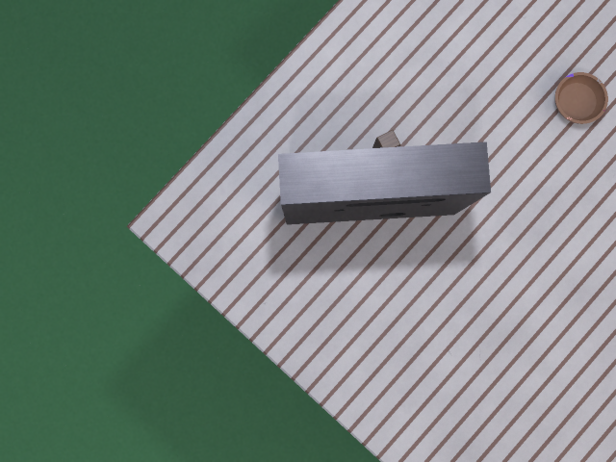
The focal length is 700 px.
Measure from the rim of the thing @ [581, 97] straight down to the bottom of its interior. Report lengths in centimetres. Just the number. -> 1
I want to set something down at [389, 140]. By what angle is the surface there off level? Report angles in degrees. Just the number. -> 0
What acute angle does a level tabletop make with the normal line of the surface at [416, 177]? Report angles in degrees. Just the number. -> 90
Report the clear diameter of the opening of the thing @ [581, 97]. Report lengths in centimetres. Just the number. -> 4
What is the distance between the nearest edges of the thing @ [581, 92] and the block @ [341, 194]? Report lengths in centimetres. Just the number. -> 12
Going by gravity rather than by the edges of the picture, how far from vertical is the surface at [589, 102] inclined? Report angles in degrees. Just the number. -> 90
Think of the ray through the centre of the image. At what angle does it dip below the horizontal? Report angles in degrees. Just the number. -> 84
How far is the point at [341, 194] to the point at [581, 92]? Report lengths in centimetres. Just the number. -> 30
